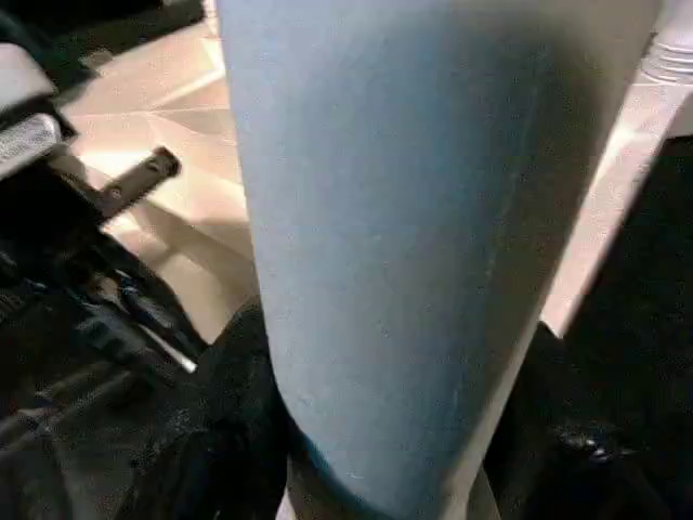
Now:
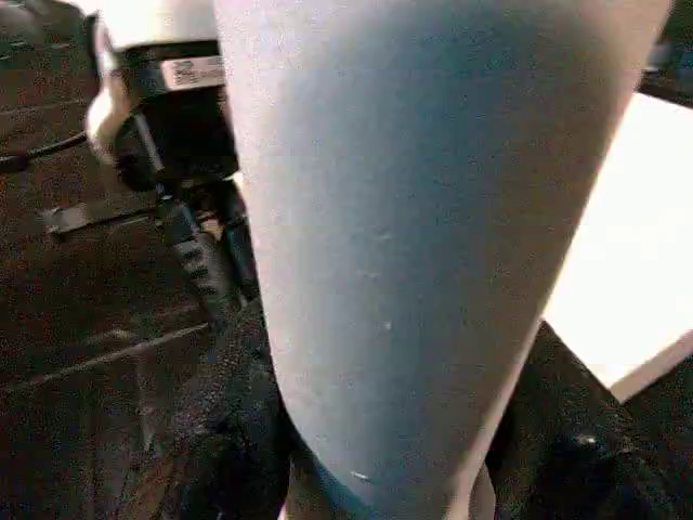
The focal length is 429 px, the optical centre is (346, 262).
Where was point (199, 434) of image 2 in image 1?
on the gripper
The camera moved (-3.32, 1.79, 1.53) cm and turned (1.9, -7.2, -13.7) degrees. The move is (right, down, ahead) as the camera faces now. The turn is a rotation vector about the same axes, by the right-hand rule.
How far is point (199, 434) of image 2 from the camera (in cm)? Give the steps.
Match in image 1: it moves with the camera, so can't triangulate
Depth ≈ 6.4 cm
